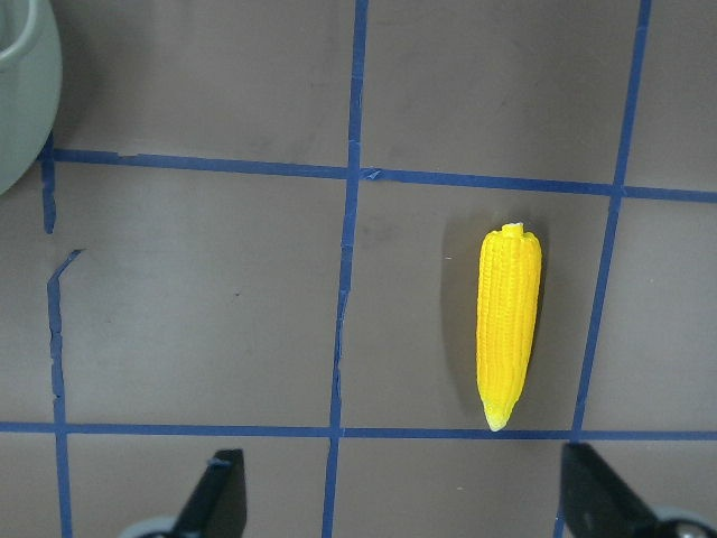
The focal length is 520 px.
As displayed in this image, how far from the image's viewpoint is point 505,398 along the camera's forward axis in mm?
456

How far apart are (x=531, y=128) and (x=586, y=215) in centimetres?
9.5

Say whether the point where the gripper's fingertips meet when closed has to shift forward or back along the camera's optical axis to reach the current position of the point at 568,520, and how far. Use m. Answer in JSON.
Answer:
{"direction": "back", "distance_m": 0.020}

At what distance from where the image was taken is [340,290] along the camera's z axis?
46.1 centimetres

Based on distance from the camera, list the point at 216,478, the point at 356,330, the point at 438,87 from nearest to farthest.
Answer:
the point at 216,478, the point at 438,87, the point at 356,330

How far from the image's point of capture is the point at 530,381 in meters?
0.50

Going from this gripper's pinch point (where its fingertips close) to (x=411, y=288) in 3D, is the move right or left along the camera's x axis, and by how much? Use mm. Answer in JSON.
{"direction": "right", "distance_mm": 34}

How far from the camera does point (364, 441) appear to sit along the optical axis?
1.625 ft

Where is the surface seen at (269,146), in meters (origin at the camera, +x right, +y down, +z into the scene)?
(-0.074, -0.102, 0.428)

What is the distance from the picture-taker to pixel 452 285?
18.50 inches

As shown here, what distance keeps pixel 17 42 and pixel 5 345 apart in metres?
0.28

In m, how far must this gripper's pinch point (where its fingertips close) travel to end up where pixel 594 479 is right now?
0.06

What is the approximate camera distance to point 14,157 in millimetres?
363

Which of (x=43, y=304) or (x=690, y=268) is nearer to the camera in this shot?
(x=43, y=304)

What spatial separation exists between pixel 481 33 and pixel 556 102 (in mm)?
87

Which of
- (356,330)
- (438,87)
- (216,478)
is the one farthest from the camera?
(356,330)

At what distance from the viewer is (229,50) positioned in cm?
40.9

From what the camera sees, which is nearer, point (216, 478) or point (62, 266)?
point (216, 478)

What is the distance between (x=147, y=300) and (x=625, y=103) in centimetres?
44.5

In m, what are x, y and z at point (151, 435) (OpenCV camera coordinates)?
(-0.190, 0.150, 0.474)

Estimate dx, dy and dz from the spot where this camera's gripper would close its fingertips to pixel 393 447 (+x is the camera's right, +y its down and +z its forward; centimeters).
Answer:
(2.0, 11.2, 34.0)

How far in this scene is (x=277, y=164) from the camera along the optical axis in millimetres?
431

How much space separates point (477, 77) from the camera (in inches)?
16.96

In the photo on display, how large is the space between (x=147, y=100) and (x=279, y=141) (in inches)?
4.23

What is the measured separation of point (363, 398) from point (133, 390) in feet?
0.68

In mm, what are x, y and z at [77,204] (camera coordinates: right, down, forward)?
(-230, -54, 424)
